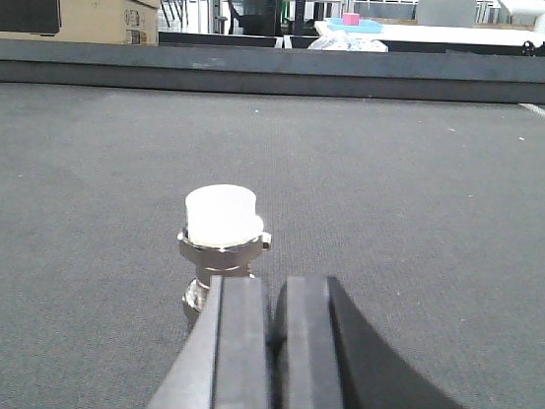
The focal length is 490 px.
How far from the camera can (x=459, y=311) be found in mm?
344

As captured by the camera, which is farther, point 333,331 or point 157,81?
point 157,81

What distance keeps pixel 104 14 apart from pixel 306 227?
64.2 cm

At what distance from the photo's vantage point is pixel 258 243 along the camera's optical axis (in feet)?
0.834

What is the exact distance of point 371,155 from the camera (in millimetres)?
616

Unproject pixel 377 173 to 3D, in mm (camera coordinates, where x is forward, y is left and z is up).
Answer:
(561, -122, 35)

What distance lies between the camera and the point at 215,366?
0.082m

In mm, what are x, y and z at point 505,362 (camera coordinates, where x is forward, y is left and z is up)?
(301, -140, -95)

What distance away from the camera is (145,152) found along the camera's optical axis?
0.603 metres

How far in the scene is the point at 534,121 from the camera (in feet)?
2.465

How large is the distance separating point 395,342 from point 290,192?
0.224 metres

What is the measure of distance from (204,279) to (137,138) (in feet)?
1.442

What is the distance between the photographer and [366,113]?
78.3cm

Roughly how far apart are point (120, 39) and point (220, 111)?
267mm

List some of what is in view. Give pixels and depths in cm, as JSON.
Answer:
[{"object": "conveyor", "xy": [432, 256], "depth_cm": 40.7}, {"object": "valve", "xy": [223, 240], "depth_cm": 24.2}, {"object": "long black rail", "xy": [274, 63], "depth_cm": 86.5}]

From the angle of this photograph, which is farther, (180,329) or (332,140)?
(332,140)

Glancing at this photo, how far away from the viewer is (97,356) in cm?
29.9

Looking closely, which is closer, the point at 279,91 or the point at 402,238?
the point at 402,238
